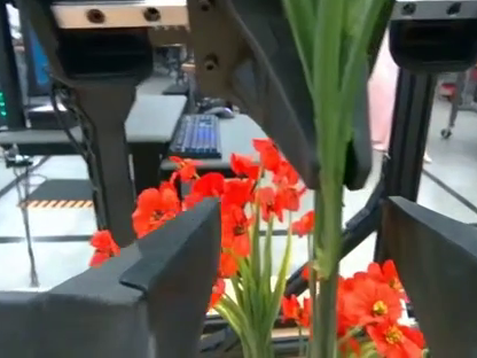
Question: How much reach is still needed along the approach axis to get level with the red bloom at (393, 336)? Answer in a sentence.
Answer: Measured along the approach axis, the fingertips are short of the red bloom at (393, 336) by 0.062 metres.

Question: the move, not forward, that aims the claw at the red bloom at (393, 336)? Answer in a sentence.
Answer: Depth aside, aligning with the red bloom at (393, 336) needs a move of 0.058 metres right and 0.109 metres down.

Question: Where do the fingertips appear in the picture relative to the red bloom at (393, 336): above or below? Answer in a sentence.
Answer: The fingertips appear above the red bloom at (393, 336) in the picture.

